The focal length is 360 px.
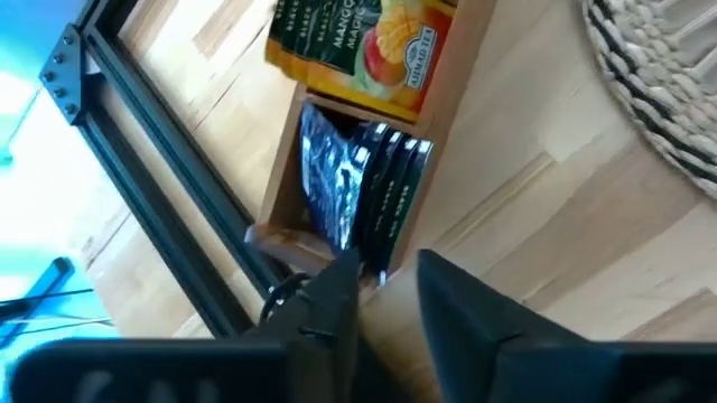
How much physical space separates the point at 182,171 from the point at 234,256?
7.7 cm

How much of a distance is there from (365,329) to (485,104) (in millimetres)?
158

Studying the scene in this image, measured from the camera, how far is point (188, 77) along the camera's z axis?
283mm

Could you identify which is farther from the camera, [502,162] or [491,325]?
[502,162]

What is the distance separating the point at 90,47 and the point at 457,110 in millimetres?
301

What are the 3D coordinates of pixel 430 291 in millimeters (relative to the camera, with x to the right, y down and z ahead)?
(17, 22, 91)

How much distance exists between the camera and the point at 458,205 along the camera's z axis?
0.213 metres

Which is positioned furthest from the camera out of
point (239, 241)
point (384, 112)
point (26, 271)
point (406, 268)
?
point (26, 271)

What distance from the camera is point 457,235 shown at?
0.214 m

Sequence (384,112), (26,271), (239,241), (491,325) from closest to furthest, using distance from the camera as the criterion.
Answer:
1. (491,325)
2. (384,112)
3. (239,241)
4. (26,271)

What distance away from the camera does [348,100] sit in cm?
18.0

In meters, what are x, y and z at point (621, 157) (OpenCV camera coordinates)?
(0.132, -0.024, 0.182)

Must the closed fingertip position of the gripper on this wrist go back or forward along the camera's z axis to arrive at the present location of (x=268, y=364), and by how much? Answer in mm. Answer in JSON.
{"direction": "back", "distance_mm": 75}

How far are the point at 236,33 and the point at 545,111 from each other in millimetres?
216

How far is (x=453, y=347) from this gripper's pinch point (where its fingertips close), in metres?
0.035

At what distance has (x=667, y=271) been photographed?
0.582 ft

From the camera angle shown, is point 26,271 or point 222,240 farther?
point 26,271

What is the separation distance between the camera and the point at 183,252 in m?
0.273

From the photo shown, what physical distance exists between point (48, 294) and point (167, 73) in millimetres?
2080

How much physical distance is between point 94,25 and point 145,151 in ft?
0.356

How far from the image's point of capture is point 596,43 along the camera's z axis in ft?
0.590

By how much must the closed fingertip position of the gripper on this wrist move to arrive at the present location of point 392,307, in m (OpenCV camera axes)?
(0.010, 0.046, 0.122)

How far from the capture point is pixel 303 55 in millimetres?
168

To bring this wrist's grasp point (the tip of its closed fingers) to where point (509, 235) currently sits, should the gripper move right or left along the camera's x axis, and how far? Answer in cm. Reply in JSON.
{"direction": "right", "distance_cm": 7.3}

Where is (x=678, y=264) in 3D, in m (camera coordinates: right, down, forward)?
(0.155, 0.030, 0.176)

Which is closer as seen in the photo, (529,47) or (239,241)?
(529,47)

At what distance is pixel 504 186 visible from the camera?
20.3 centimetres
